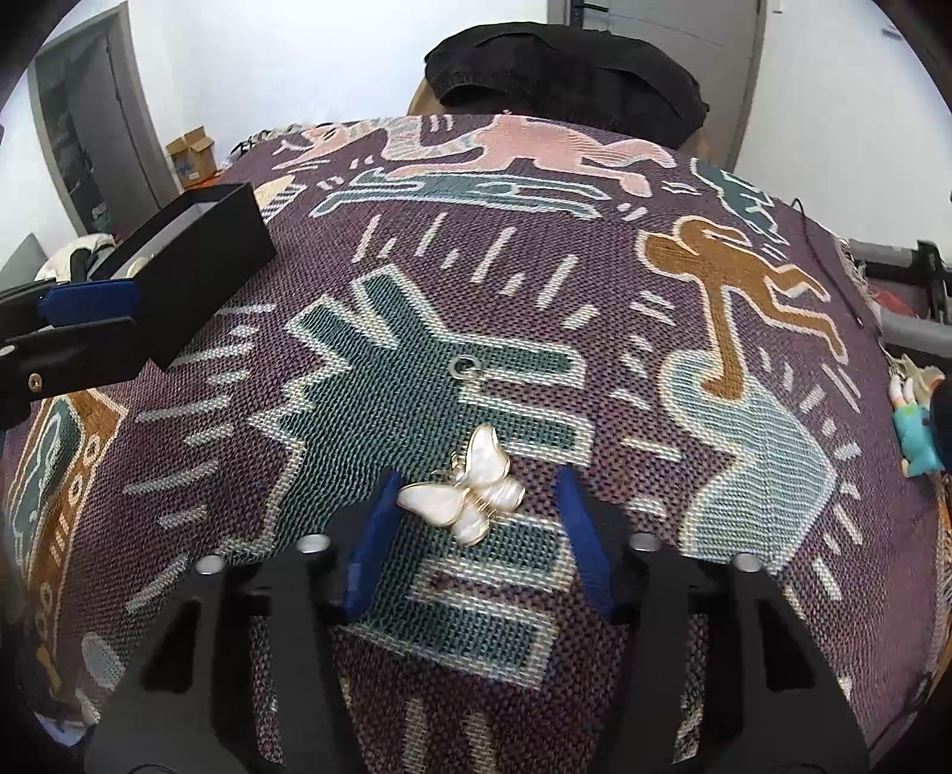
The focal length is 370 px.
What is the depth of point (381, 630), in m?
0.10
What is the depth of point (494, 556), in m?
0.11
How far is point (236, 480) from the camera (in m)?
0.13
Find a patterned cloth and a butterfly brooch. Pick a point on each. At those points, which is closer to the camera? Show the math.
Patterned cloth: at (659, 331), depth ~ 16.8 cm
Butterfly brooch: at (481, 487), depth ~ 12.3 cm
Depths: 12.3 < 16.8
Answer: butterfly brooch
